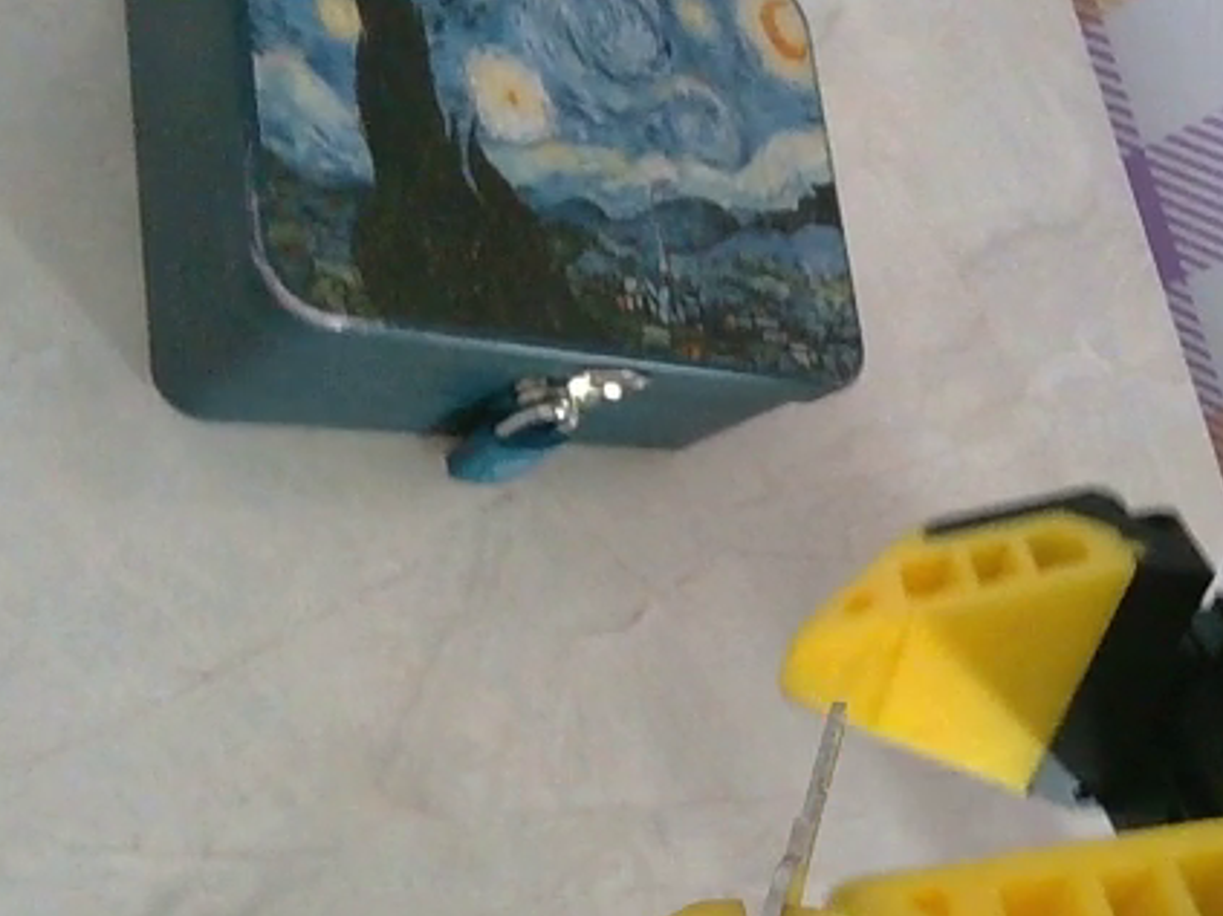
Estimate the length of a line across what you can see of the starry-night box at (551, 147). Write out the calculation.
Real size: about 17.9 cm
Edges: (140, 147), (825, 147)
Size in pixels = 825 - 140 = 685 px
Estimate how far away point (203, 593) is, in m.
0.262
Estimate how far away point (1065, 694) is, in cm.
21.3
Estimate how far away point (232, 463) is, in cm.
27.3
